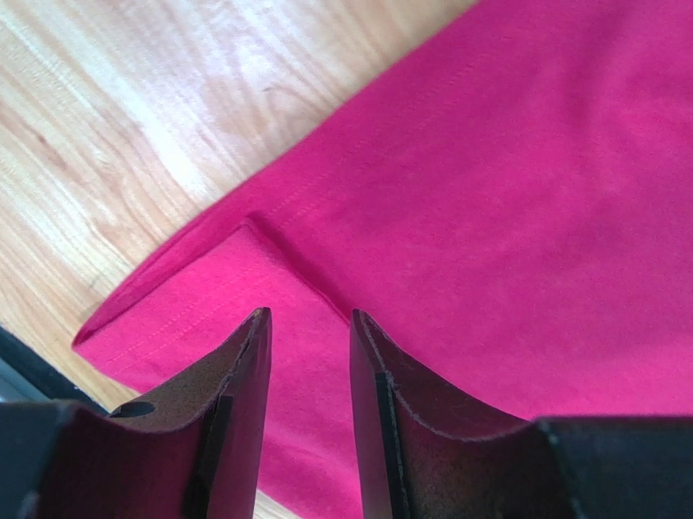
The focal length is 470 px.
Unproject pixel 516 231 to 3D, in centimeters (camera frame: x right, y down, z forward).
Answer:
(6.3, -1.1, 18.0)

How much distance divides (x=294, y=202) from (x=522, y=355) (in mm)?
118

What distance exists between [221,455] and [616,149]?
163 millimetres

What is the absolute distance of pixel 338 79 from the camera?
156 millimetres

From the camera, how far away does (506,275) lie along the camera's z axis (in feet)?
0.618

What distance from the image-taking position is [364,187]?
171 millimetres

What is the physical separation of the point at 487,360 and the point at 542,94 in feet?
0.359

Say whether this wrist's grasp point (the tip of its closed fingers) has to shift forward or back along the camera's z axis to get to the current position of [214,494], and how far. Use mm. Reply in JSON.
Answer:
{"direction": "back", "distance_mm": 88}

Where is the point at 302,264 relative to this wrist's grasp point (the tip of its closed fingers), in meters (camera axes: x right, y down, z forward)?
(-0.006, -0.018, 0.038)

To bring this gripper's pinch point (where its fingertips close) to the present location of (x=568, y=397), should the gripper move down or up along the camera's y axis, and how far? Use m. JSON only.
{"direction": "down", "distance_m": 0.042}

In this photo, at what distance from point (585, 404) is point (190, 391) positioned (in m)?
0.197

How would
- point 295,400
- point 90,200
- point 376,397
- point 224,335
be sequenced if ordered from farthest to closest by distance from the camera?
point 295,400, point 224,335, point 90,200, point 376,397

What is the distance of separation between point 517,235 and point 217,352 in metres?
0.124

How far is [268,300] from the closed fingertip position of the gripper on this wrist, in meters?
0.046

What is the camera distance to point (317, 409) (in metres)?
0.221

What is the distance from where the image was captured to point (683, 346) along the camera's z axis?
0.204 m

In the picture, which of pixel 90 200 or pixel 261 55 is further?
pixel 90 200

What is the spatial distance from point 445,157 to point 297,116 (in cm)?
5.4

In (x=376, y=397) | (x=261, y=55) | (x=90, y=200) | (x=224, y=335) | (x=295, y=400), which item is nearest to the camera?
(x=376, y=397)

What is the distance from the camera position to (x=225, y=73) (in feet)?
0.507

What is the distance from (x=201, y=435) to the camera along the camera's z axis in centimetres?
5.3

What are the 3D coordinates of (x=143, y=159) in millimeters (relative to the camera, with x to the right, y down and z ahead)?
(-75, -37, 167)

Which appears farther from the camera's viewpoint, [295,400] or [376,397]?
[295,400]

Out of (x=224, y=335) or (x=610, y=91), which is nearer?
(x=610, y=91)

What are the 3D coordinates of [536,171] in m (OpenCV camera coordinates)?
(0.066, -0.031, 0.170)

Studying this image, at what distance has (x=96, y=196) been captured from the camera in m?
0.173

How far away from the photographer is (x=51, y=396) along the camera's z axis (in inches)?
9.04
